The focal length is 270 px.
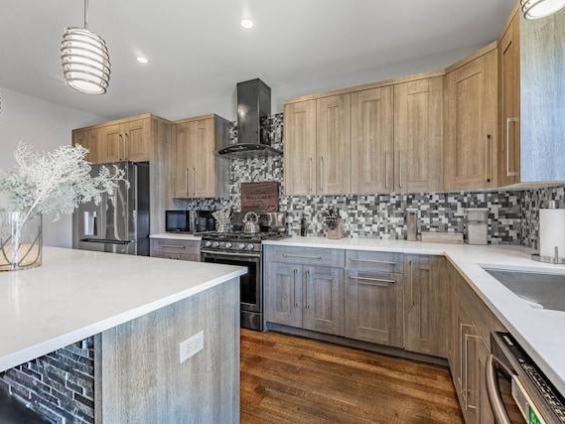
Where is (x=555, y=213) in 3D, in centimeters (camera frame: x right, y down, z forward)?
(154, 1, 151)

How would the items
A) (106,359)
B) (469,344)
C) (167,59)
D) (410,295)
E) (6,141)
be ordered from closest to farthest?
(106,359) → (469,344) → (410,295) → (167,59) → (6,141)

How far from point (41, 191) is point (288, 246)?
185cm

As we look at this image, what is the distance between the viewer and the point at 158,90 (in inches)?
138

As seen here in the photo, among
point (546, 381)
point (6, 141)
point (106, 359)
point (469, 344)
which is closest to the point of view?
point (546, 381)

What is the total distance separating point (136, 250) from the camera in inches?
133

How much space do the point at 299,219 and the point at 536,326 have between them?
257cm

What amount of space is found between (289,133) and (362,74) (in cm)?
103

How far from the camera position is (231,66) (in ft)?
9.40

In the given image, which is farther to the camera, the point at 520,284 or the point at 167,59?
the point at 167,59

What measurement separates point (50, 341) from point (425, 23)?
2.90m

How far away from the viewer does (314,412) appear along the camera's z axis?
5.40ft

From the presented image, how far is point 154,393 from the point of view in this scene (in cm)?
98

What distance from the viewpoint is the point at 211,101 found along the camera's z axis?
151 inches

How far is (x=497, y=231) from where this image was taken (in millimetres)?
2424

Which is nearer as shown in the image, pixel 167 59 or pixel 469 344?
pixel 469 344

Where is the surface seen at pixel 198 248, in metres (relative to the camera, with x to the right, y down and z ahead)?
(-0.97, 0.42, 3.18)

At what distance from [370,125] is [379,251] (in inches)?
47.9

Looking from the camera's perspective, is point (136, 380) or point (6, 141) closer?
point (136, 380)

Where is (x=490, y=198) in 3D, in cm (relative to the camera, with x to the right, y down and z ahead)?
(189, -13, 245)

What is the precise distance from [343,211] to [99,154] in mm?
3524

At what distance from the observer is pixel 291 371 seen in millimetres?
2062

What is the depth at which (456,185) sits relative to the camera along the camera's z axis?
2239mm
